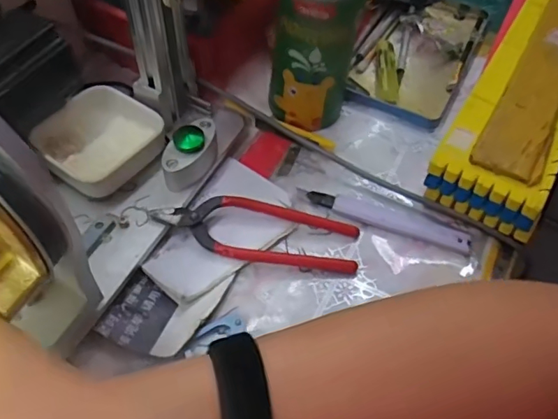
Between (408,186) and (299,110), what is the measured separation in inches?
4.32

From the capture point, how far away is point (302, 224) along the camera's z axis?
1.309 ft

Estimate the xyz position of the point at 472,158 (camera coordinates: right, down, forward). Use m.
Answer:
(0.139, -0.037, 0.379)

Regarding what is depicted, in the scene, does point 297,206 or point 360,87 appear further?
point 360,87

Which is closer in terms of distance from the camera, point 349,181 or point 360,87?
point 349,181

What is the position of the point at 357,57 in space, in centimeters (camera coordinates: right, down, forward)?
(7.7, -14.9, 50.5)

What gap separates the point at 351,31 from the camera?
39.4 cm

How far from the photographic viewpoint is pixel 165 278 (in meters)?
0.353

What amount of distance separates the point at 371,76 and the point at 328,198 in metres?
0.155

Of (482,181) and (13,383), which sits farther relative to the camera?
(482,181)

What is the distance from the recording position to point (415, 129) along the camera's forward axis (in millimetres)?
462

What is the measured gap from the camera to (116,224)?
1.198 feet

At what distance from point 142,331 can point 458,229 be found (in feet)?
0.801

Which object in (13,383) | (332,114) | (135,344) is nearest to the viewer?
(13,383)

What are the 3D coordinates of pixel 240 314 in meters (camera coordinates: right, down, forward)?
(-0.026, 0.070, 0.355)

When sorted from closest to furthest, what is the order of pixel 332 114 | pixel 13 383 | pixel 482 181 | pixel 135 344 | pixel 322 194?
pixel 13 383 < pixel 135 344 < pixel 482 181 < pixel 322 194 < pixel 332 114

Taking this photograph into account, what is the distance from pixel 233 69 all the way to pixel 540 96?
0.259 m

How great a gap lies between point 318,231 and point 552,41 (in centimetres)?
27.0

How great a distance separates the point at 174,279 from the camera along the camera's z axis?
35.3 cm

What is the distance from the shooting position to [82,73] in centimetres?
44.6

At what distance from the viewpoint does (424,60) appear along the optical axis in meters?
0.517

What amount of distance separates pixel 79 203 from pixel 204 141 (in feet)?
0.331

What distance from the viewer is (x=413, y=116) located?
1.530 feet
